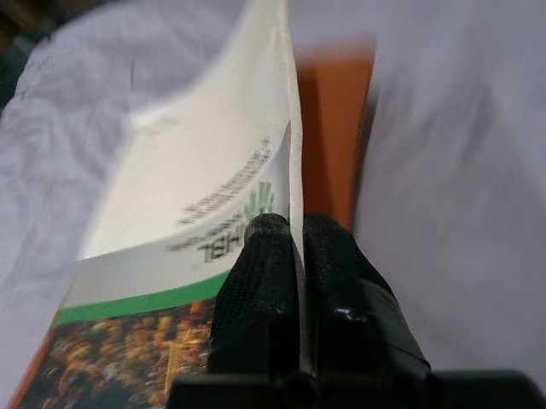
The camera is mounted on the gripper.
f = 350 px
The vector from the surface at (17, 307) to the surface at (60, 18) has a length of 0.741 m.
The vector from the surface at (23, 181) to the surface at (534, 115) has a length of 0.668 m.
The vector from the surface at (515, 210) to the surface at (76, 152) has a length of 0.555 m.
From the lens, the surface at (60, 18) is about 0.838 m away.
The distance between the lens and the surface at (17, 307) is 0.416 m.
Of the two, the surface at (225, 316) and the surface at (515, 210), the farther is the surface at (515, 210).
In terms of distance to the camera, between the surface at (534, 115) and the surface at (23, 181) the larger belongs to the surface at (23, 181).
Relative to the camera, the surface at (76, 152) sits at a depth of 0.527 m.
